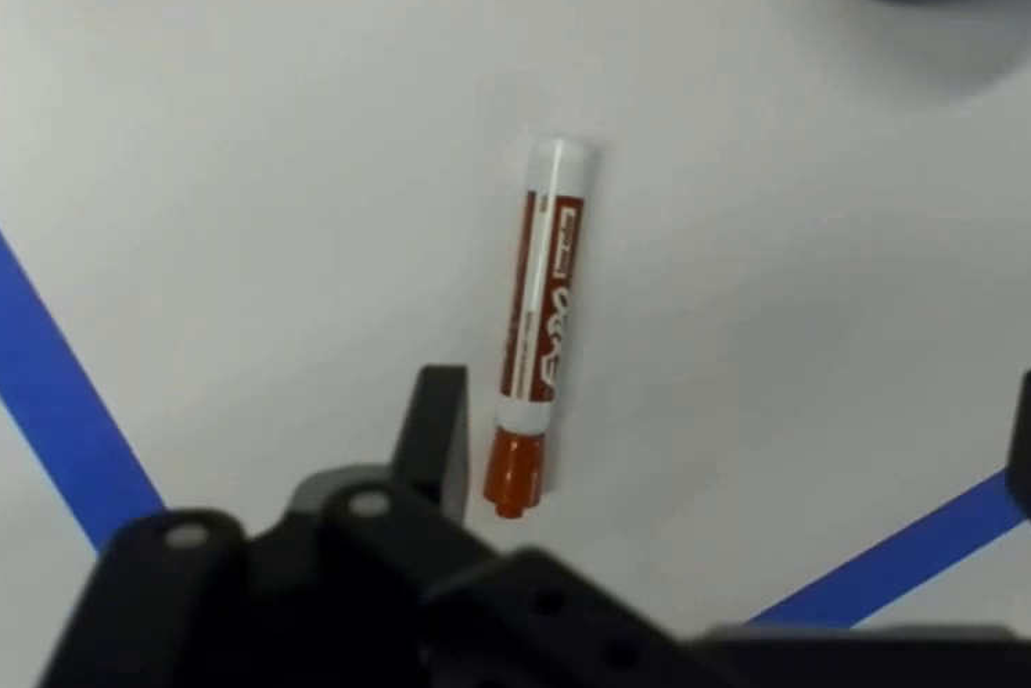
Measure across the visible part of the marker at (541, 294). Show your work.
Physical size ≈ 12.1 cm
Endpoints: (507, 517), (566, 139)
Apparent size = √((566 − 507)² + (517 − 139)²) = 383 px
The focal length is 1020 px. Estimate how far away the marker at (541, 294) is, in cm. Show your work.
Depth = focal length × physical size ÷ apparent size = 1020 × 12.1 ÷ 383 = 32.2 cm
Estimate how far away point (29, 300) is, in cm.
29.4
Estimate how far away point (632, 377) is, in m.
0.341
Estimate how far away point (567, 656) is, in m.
0.084
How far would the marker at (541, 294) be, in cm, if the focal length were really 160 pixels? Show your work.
Depth = focal length × physical size ÷ apparent size = 160 × 12.1 ÷ 383 = 5.1 cm
